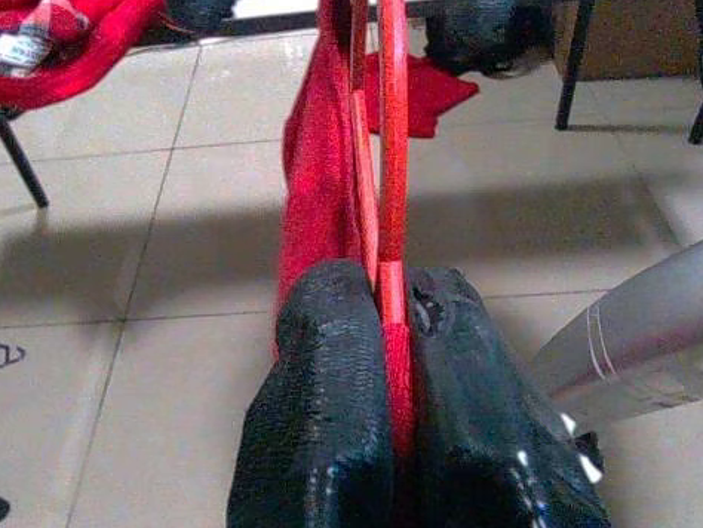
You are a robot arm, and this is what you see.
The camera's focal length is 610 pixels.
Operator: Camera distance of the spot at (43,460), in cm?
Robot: 97.2 cm
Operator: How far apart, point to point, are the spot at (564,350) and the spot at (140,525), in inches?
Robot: 28.1 in
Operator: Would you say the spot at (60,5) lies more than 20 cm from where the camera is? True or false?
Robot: True
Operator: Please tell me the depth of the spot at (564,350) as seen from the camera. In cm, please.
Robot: 49.4 cm
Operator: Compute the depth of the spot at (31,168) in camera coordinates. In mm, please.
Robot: 1346 mm
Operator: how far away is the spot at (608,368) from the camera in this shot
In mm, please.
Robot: 461 mm
